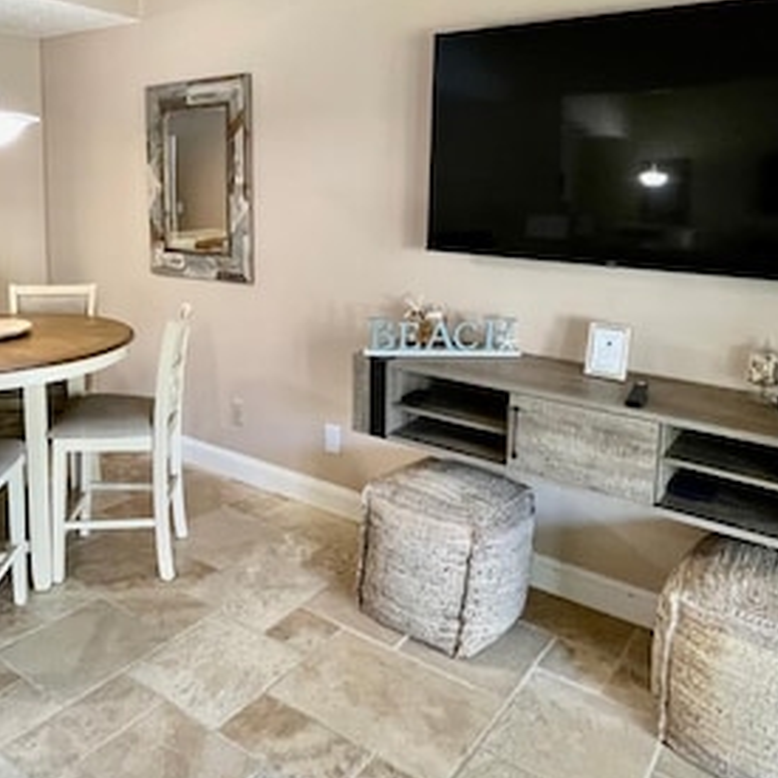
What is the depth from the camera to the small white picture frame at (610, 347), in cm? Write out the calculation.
Edges: (607, 323), (607, 379)
Real size parallel to the image plane ≈ 18.6 cm
Size in pixels = 379 − 323 = 56 px
Focal length ≈ 770 px
Depth = focal length × real size / size in pixels = 770 × 18.6 / 56 = 255.8 cm
